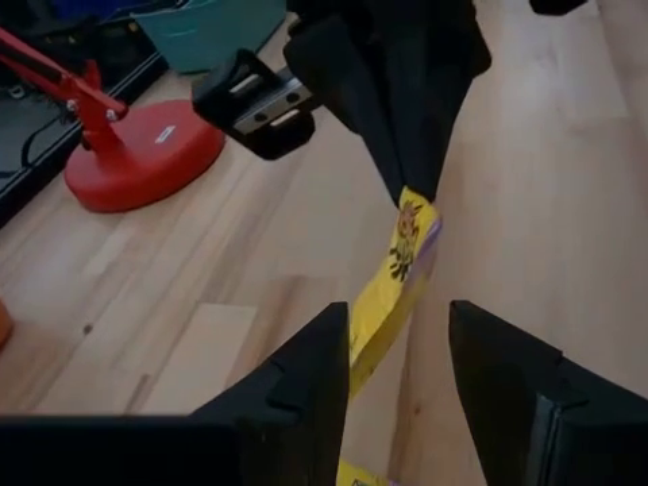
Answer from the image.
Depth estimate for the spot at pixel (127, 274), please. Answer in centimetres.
32.3 centimetres
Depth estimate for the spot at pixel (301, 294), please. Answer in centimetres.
26.5 centimetres
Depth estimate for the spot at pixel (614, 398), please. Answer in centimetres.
5.7 centimetres
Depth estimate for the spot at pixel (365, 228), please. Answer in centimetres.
29.0 centimetres
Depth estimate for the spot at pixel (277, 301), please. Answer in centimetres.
26.7 centimetres
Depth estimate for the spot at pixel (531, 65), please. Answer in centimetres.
38.1 centimetres
